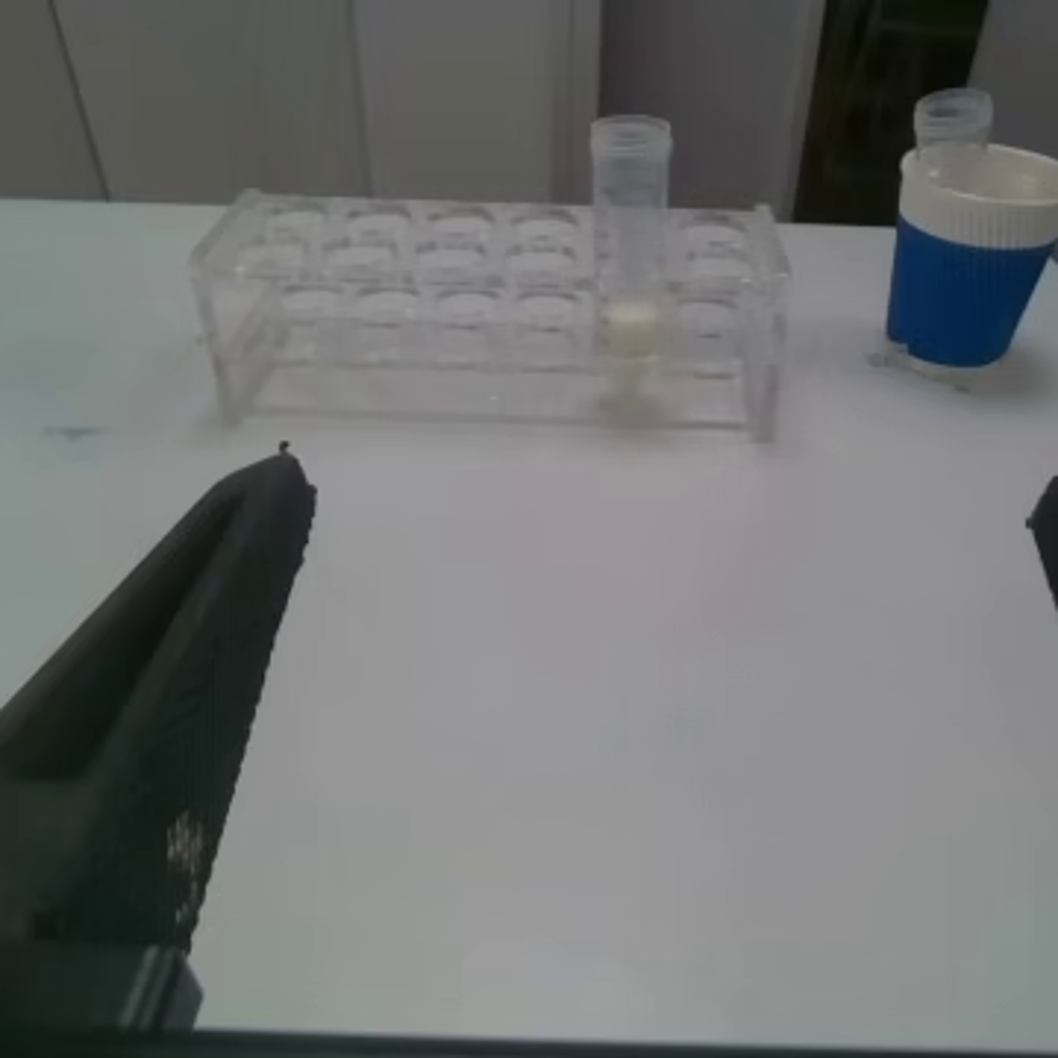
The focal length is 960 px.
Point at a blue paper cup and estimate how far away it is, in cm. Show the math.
Location: (988, 195)
Edges: (973, 370), (996, 145)
Size in the image = √((996 - 973)² + (370 - 145)²) = 226 px
Physical size ≈ 10.0 cm
Depth = focal length · physical size / size in the image = 960 · 10.0 / 226 = 42.5 cm
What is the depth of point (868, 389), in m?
0.45
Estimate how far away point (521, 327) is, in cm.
38.7
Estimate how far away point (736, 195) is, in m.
1.24
